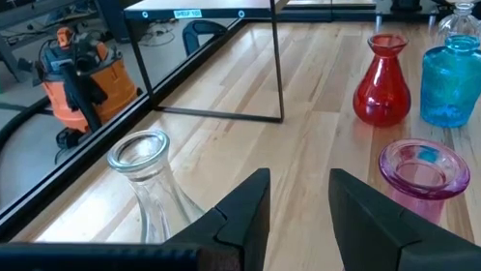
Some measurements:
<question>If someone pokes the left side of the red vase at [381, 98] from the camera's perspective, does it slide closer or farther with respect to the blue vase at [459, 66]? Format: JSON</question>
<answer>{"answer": "closer"}</answer>
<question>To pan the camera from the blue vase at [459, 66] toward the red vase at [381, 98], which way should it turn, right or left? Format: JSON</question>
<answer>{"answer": "left"}</answer>
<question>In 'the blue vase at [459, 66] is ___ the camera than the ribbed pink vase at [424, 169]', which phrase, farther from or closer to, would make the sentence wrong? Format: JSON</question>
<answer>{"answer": "closer to"}</answer>
